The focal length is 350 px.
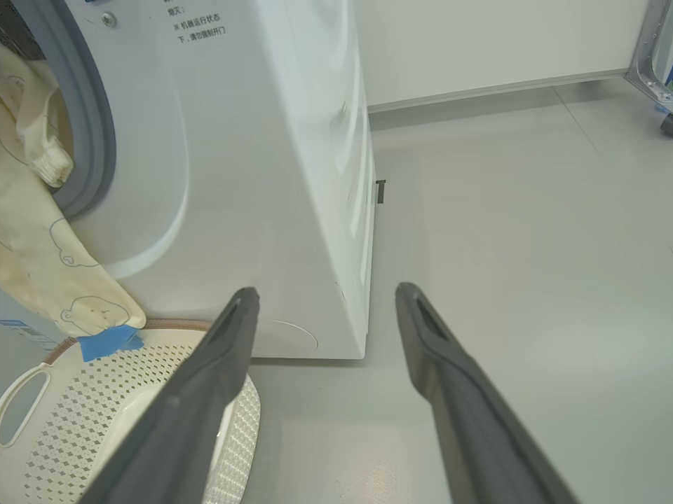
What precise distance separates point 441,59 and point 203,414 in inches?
32.66

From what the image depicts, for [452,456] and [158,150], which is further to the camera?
[158,150]

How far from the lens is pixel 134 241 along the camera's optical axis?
0.361 m

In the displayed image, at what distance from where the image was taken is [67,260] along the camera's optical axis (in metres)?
0.346

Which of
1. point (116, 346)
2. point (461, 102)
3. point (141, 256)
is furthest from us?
point (461, 102)

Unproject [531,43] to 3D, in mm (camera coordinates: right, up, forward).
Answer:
(402, 429, 697)

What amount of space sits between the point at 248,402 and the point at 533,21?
2.763ft

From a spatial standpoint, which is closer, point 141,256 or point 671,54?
point 141,256

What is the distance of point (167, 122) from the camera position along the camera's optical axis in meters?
0.248

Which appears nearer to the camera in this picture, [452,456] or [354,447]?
[452,456]

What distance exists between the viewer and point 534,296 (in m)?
0.526

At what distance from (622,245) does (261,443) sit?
632 millimetres

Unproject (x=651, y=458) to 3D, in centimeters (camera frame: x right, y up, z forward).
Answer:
(34.3, -22.6, 36.4)

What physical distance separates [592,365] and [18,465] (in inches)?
28.52

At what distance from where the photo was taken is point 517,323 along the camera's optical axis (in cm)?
50.3

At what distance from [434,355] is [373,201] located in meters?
0.621

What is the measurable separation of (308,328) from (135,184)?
248mm

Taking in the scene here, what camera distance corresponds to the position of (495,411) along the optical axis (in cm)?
6.5

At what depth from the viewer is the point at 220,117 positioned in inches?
8.82

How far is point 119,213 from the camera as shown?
335 mm

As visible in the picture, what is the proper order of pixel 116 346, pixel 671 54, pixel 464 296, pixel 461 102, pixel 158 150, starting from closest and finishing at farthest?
pixel 158 150, pixel 116 346, pixel 464 296, pixel 671 54, pixel 461 102

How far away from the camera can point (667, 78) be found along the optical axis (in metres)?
0.687

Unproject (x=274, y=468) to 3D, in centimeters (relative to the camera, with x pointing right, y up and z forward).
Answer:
(-7.7, -27.3, 42.9)
